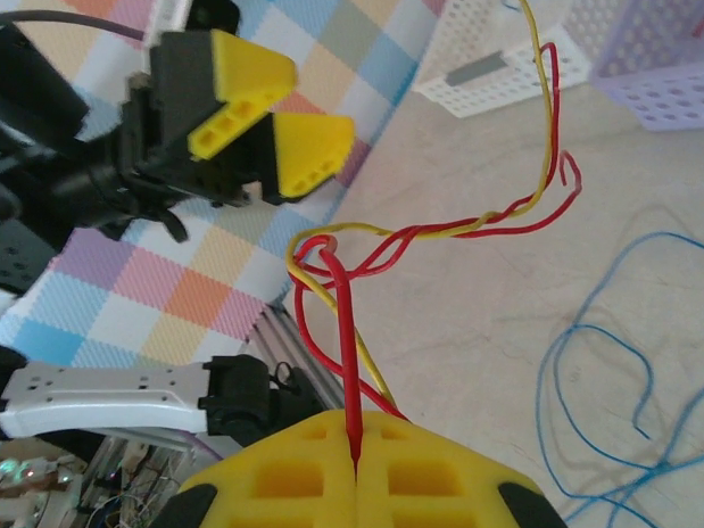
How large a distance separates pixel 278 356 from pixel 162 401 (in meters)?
0.270

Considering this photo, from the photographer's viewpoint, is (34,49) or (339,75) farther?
(339,75)

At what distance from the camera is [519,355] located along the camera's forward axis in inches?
15.09

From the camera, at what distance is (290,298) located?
30.23 inches

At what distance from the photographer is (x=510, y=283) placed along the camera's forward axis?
423 millimetres

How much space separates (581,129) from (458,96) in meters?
0.162

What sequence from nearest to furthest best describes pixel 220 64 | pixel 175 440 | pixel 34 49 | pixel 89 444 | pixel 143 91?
pixel 220 64, pixel 143 91, pixel 34 49, pixel 175 440, pixel 89 444

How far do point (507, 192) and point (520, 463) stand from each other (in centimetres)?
26.8

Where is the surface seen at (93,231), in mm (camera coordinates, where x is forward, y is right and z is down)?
(679, -397, -50)

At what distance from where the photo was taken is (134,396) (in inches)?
17.85

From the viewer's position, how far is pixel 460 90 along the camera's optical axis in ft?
1.737

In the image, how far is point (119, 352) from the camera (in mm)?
748

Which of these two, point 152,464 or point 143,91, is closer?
point 143,91

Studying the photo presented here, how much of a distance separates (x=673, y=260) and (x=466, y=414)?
0.204 meters

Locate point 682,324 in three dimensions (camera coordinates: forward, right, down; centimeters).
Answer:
(29.7, 22.1, 4.1)

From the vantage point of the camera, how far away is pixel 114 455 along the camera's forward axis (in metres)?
1.140

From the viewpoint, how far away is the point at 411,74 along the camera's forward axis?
0.825m
